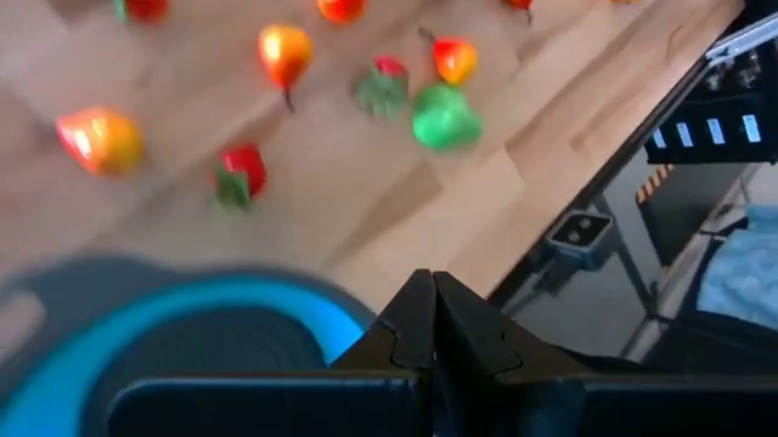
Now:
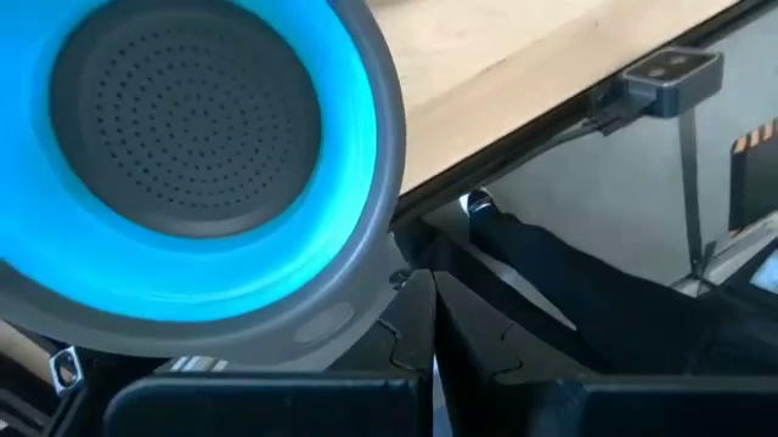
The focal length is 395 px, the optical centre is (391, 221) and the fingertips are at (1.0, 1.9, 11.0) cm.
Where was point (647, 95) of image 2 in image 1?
[574, 257]
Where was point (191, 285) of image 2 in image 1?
out of view
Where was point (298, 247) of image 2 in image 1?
out of view
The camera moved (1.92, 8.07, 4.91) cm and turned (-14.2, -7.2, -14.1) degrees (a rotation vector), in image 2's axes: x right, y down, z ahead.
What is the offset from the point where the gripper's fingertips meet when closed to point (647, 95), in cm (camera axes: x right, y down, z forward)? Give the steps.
Same point in image 1: (574, 257)
Lens distortion: small
Without the rotation = (574, 257) rotated by (14.2, 7.2, 14.1) degrees = (633, 211)
Parallax in y = 211 - 95 = 116 px
Pixels from centre = 211 - 221 = -10 px
Depth = (focal length * move down - pixels from centre * move ahead) / parallax = (395 * 8.07 - (-10) * 4.91) / 116 = (3187.65 - (-49.1)) / 116 = 3236.75 / 116 = 27.9 cm
Right of the camera: about 18.3 cm
Down from the camera: about -9.1 cm
From the fingertips = (right, down, depth) - fingertips = (18.3, -9.1, 27.9) - (1.0, 1.9, 11.0) = (17.3, -11.0, 16.9) cm
Between the fingers? no
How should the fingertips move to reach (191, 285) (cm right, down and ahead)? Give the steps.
Same point in image 1: out of view, so can't triangulate
Estimated depth: about 22.5 cm
Right of the camera = (x - centre x) * depth / focal length = (191 - 391) * 22.5 / 395 = -11.4 cm
Down from the camera = (y - centre y) * depth / focal length = (285 - 221) * 22.5 / 395 = 3.6 cm
From the fingertips = (right, down, depth) - fingertips = (-11.4, 3.6, 22.5) - (1.0, 1.9, 11.0) = (-12.4, 1.7, 11.5) cm
Between the fingers? no
